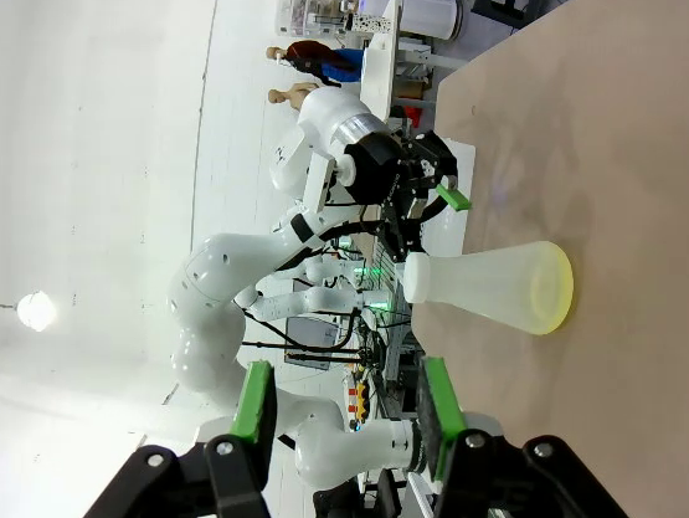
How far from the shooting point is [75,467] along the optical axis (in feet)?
9.54

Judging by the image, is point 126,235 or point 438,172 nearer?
point 438,172

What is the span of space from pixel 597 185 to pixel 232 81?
425.5 cm

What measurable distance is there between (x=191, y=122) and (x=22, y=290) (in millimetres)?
2651

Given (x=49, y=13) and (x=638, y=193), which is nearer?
(x=638, y=193)

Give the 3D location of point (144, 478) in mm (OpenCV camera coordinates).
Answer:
(-45, 50, 87)

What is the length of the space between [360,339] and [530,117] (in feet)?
6.39

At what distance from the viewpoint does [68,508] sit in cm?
249.7

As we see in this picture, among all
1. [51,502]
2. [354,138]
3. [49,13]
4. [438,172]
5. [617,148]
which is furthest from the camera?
[49,13]

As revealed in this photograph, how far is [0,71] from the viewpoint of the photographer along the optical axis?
11.406 feet

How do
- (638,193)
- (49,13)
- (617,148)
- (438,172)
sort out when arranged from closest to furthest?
(638,193)
(617,148)
(438,172)
(49,13)

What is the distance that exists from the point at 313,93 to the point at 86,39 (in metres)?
4.45

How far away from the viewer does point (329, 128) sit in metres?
0.60

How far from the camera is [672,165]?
28.8 cm

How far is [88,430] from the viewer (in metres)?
3.34

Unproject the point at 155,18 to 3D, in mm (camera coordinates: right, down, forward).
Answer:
(-1869, -2419, 3776)

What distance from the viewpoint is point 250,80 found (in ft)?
13.46

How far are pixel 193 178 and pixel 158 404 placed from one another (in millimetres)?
2235

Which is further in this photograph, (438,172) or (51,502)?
(51,502)

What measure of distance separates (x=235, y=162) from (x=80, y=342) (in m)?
2.63

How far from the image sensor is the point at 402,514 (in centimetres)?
118.7

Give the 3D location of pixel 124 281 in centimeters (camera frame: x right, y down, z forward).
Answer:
(-228.7, 23.0, 430.3)

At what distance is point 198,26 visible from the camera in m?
3.88
